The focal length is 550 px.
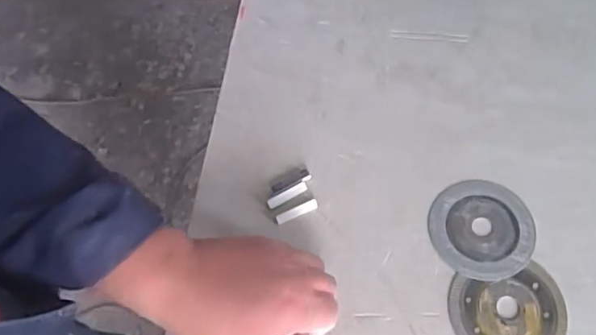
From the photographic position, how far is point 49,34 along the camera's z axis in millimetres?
1961

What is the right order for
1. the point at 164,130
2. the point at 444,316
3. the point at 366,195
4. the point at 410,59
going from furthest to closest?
the point at 164,130
the point at 410,59
the point at 366,195
the point at 444,316

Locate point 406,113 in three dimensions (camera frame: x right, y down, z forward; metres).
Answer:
(0.114, -0.057, 0.568)

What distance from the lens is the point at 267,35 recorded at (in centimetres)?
63.7

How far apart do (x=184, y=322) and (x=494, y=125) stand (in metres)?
0.35

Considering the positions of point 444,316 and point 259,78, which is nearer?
point 444,316

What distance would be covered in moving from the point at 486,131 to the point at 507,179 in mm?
60

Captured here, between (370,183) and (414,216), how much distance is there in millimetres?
54

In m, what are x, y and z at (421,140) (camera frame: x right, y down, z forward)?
(0.125, -0.027, 0.546)

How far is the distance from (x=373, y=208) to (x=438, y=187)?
67 millimetres

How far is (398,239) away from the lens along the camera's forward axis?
498mm

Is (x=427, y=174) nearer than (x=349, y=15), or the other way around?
(x=427, y=174)

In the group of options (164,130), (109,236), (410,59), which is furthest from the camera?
(164,130)

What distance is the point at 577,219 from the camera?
487 mm

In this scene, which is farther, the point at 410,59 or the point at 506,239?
the point at 410,59

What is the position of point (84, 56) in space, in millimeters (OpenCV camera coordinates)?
(-679, -365, 1893)

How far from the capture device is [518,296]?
1.504 ft

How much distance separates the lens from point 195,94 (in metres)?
1.74

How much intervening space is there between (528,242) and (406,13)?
307 mm

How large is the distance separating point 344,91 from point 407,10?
0.14 meters

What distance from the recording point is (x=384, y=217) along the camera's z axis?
0.51 metres

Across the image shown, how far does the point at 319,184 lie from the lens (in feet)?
1.75

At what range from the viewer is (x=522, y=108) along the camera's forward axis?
555mm
